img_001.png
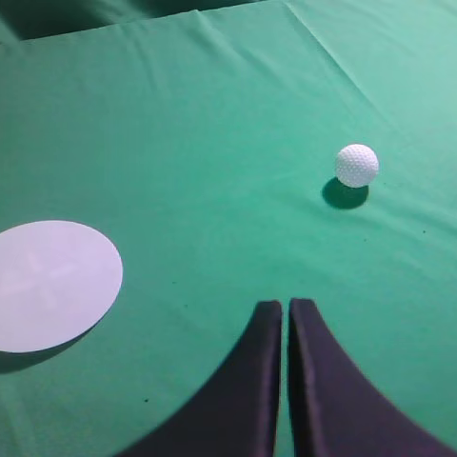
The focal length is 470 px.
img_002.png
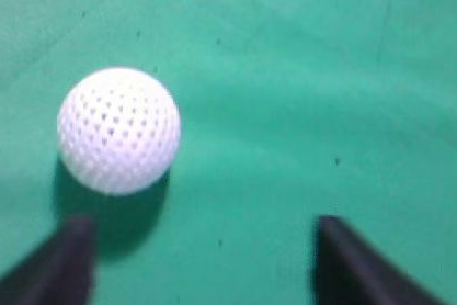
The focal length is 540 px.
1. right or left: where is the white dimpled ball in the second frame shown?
left
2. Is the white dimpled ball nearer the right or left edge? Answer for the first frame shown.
right
